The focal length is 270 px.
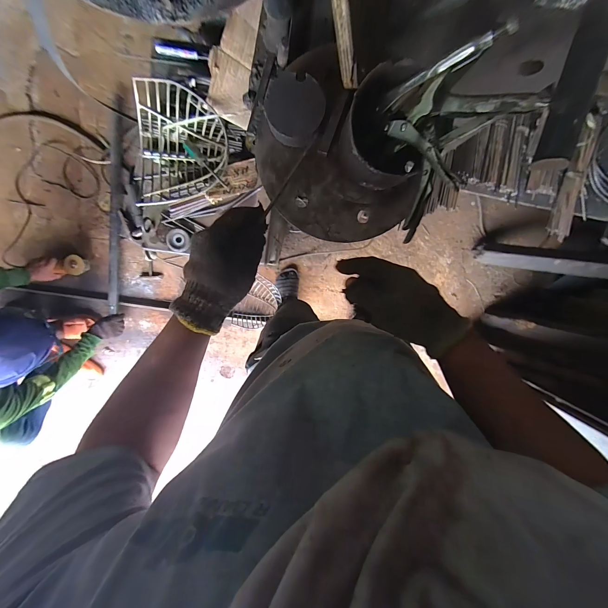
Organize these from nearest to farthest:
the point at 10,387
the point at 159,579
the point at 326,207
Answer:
the point at 159,579, the point at 326,207, the point at 10,387

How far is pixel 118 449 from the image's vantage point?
0.269 m

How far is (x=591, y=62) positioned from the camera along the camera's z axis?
0.919 ft

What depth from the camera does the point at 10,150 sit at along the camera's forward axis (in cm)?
109.4

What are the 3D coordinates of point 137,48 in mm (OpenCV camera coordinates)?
(-647, -993, 1064)

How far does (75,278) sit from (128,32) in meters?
0.976

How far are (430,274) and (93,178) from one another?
5.103ft

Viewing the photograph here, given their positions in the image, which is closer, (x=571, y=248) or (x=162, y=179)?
(x=162, y=179)

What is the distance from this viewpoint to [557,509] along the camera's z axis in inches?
6.48

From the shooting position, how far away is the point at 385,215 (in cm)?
38.6

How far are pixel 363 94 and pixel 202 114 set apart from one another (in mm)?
458

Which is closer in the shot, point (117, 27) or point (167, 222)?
point (167, 222)

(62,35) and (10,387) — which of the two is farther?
(62,35)

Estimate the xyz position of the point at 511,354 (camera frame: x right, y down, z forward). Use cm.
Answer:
(93.1, 22.8, 123.0)

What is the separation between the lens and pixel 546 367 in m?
1.105

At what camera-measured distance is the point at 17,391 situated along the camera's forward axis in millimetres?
846

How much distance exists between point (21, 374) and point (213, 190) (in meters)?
0.663

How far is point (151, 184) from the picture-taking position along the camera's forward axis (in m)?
0.654

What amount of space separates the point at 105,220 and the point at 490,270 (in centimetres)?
172.9

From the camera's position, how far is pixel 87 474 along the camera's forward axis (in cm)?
24.2

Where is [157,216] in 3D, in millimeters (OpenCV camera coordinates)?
(-367, -219, 687)

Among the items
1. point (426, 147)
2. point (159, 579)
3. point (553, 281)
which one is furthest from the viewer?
point (553, 281)

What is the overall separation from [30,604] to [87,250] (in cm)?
139.6
